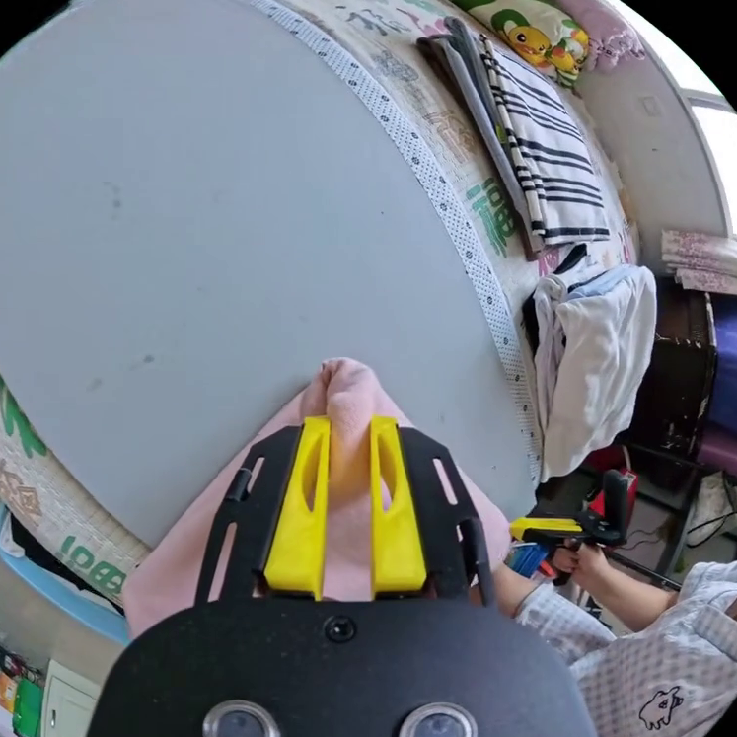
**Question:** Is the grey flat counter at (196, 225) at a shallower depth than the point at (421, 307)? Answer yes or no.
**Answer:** Yes

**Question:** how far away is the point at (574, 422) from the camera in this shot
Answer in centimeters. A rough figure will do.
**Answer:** Its depth is about 41 cm.

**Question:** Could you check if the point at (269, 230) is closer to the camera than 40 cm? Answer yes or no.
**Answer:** Yes

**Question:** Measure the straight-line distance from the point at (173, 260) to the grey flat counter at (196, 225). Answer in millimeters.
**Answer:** About 35 mm, straight-line.

